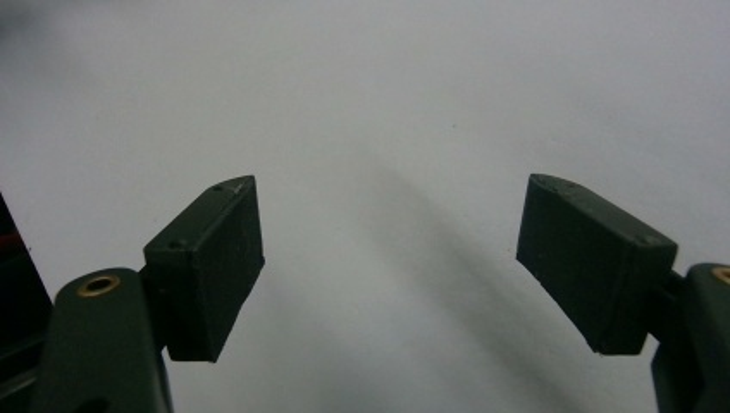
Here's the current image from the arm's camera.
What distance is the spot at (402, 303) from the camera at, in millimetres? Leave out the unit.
138
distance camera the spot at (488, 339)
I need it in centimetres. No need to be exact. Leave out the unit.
13
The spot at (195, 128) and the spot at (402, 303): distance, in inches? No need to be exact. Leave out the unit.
6
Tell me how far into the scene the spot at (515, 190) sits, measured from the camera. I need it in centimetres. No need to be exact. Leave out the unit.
15
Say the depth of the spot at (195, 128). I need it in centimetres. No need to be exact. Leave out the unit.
20
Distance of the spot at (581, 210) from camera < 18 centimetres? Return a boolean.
true
